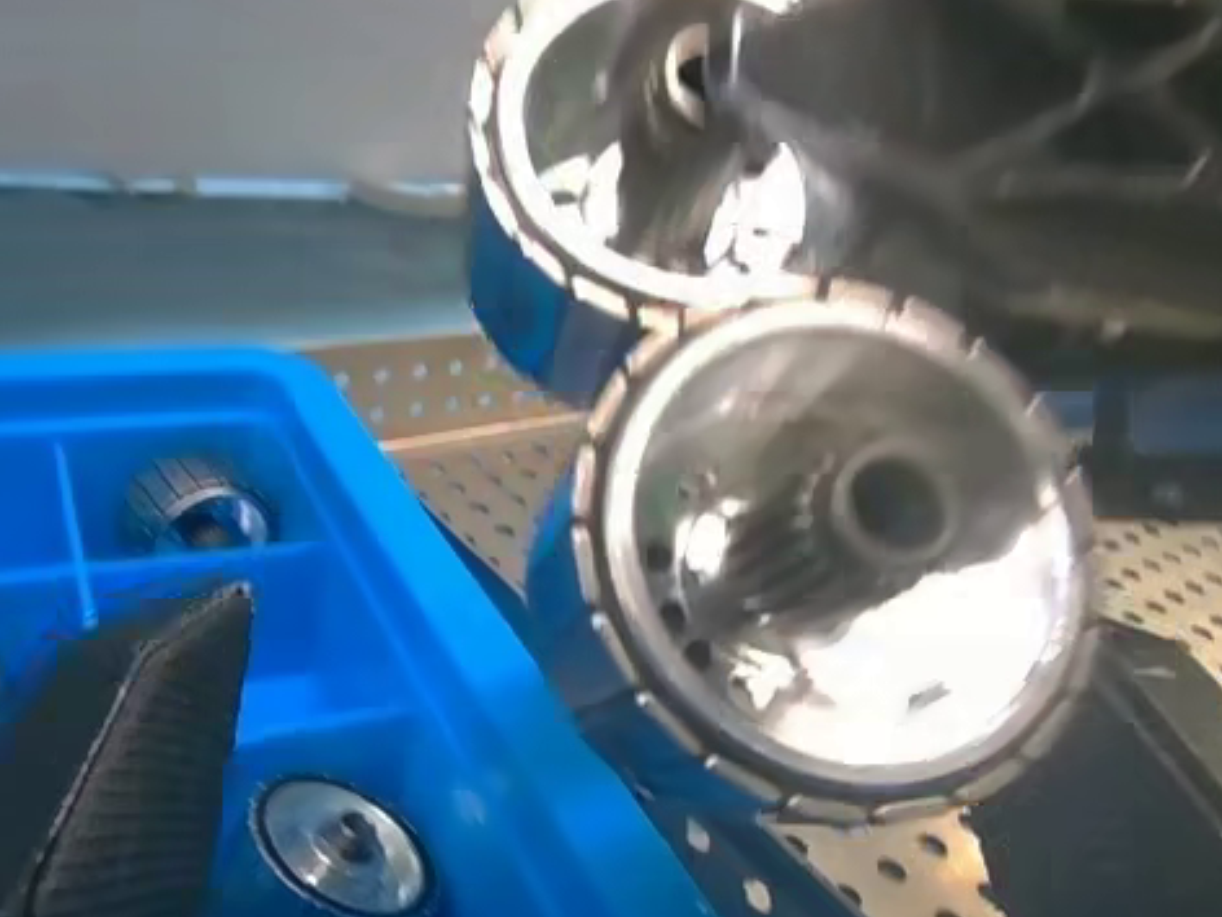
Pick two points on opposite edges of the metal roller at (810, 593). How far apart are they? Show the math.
True span ≈ 3.6 cm
Endpoints: (810, 286), (810, 814)
Apparent span = 814 - 286 = 528 px
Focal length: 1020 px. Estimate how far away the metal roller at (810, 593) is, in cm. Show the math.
Distance from the camera = focal length * true span / apparent span = 1020 * 3.6 / 528 = 7.0 cm
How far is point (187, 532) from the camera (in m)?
0.24
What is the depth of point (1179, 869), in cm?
6.7
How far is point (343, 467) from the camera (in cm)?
22.5
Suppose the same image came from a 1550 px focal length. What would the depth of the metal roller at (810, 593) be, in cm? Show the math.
Distance from the camera = focal length * true span / apparent span = 1550 * 3.6 / 528 = 10.6 cm
